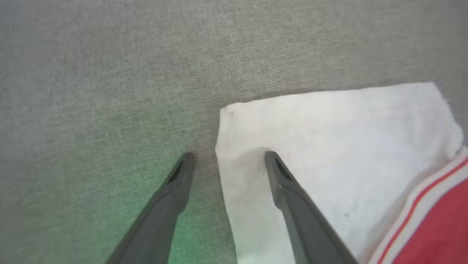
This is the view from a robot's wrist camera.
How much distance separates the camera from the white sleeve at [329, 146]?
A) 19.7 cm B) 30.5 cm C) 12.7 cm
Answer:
C)
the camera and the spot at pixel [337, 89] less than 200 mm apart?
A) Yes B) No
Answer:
A)
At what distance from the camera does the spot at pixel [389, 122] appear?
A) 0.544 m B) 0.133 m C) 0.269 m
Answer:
B)
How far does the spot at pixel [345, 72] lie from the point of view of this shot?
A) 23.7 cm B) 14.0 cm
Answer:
B)
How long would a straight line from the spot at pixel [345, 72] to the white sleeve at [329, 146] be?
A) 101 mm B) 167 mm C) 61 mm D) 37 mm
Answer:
C)
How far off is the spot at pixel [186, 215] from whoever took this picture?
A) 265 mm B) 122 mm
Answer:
B)
